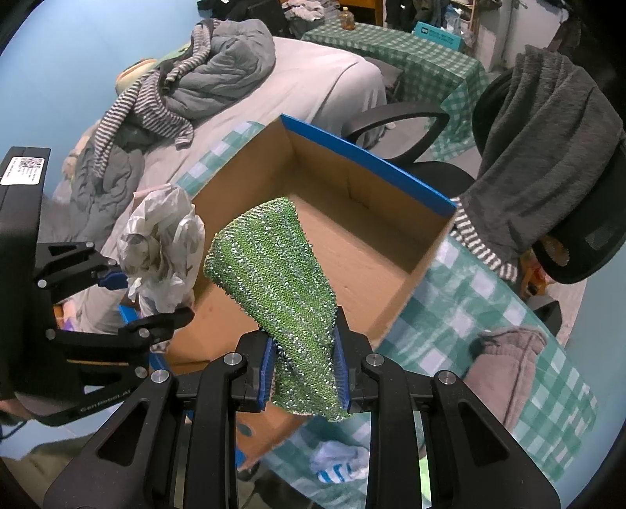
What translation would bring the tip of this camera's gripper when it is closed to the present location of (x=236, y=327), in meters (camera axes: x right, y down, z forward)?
(-0.087, 0.060, 0.167)

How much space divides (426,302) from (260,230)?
9.39 inches

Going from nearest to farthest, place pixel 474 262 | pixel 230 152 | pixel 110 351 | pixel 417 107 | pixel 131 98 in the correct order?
pixel 110 351, pixel 474 262, pixel 230 152, pixel 417 107, pixel 131 98

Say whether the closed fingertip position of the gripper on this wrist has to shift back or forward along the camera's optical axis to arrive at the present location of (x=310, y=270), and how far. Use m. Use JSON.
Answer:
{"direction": "back", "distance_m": 0.019}

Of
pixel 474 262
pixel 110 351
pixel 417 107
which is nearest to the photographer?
pixel 110 351

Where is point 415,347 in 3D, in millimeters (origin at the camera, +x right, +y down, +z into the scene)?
(131, 110, 245)

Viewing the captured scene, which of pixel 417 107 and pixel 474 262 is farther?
pixel 417 107

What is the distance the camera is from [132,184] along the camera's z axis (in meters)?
0.803

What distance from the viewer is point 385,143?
1.160 m

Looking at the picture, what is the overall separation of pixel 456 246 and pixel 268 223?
0.889ft

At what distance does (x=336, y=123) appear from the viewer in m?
0.877

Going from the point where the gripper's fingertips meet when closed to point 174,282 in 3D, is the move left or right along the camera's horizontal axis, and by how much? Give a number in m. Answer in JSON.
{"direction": "left", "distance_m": 0.071}

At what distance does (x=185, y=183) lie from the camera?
1.292ft

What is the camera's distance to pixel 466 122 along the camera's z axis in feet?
3.209

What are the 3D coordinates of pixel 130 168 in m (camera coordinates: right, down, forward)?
(-0.737, -0.364, 0.792)

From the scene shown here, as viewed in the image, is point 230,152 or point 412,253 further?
point 230,152

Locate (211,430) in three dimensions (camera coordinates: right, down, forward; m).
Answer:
(-0.023, 0.045, 0.046)

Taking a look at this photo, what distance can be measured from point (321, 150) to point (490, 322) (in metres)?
0.300

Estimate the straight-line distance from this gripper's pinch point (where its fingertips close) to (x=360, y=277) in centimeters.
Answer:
16.9

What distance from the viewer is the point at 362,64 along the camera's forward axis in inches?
32.11

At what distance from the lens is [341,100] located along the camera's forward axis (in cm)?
81.2

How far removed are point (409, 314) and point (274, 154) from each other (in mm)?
258

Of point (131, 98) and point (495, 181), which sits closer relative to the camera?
point (495, 181)

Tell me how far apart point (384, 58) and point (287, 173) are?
1.314 meters

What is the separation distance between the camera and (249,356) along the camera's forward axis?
0.081 m

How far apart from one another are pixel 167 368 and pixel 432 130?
28.46 inches

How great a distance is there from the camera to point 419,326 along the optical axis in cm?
25.2
